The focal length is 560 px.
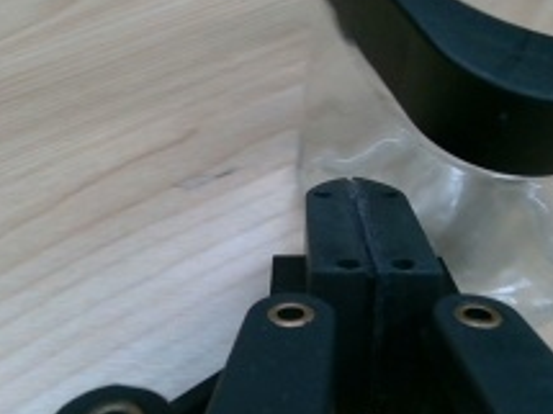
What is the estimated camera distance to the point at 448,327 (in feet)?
0.234

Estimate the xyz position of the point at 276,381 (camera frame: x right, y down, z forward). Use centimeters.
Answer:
(0.0, 1.9, 6.2)

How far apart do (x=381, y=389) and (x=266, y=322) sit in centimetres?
2.4

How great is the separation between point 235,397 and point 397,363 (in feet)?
0.108

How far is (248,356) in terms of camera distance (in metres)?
0.067

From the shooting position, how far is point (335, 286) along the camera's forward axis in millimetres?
83

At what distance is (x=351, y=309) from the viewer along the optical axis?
84 millimetres

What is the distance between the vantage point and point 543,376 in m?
0.061

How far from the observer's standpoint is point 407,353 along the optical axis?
83 mm

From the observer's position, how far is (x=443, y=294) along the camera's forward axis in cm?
8.2

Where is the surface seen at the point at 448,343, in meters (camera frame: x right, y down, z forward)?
(0.021, 0.017, 0.069)

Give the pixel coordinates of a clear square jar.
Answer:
(469, 207)

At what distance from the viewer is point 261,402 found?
5.9 cm
